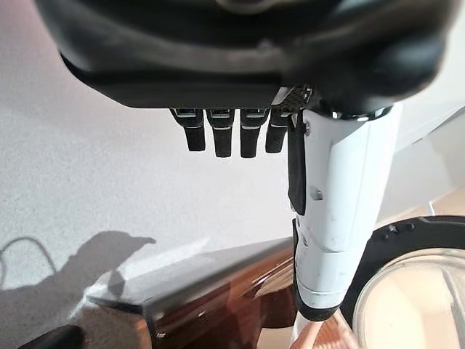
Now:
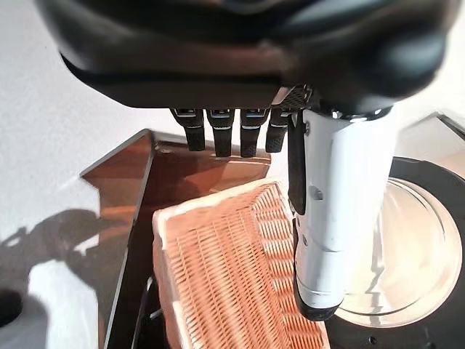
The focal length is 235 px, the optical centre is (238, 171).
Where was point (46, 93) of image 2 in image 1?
[44, 205]
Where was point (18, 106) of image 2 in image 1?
[14, 232]
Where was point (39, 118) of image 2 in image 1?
[39, 239]
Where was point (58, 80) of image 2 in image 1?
[56, 186]
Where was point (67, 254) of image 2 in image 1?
out of view
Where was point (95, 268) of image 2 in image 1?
out of view
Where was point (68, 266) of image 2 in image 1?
out of view
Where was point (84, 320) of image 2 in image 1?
out of view
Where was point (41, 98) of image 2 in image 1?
[38, 214]
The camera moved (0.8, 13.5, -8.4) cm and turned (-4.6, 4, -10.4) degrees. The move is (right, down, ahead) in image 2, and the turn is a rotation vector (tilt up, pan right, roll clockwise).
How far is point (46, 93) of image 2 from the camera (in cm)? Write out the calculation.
Match in image 1: (44, 205)
Lens distortion: small
Without the rotation = (44, 205) rotated by (4.6, -4, 10.4) degrees = (14, 148)
Parallax in y = 148 - 93 = 55 px
Pixels from centre = 148 - 171 = -23 px
Depth = (focal length · move down - pixels from centre · move ahead) / parallax = (235 · 13.5 - (-23) · (-8.4)) / 55 = (3172.5 - 193.2) / 55 = 2979.3 / 55 = 54.2 cm
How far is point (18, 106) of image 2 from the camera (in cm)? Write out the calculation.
Match in image 1: (14, 232)
Lens distortion: small
Without the rotation = (14, 232) rotated by (4.6, -4, 10.4) degrees = (-23, 171)
Parallax in y = 171 - 106 = 65 px
Pixels from centre = 171 - 171 = 0 px
Depth = (focal length · move down - pixels from centre · move ahead) / parallax = (235 · 13.5 - 0 · (-8.4)) / 65 = (3172.5 - 0) / 65 = 3172.5 / 65 = 48.8 cm
